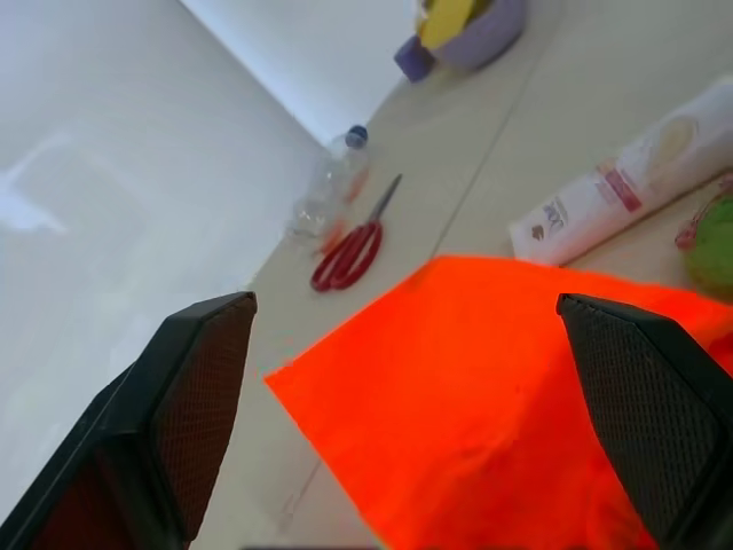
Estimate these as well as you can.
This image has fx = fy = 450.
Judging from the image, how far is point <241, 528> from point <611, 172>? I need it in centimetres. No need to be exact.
31 cm
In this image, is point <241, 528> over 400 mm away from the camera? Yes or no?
no
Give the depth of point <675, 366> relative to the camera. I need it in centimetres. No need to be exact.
7 cm
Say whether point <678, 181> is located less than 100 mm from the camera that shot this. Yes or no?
no
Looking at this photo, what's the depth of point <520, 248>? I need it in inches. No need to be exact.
11 in
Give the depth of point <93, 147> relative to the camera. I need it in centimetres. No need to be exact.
72 cm
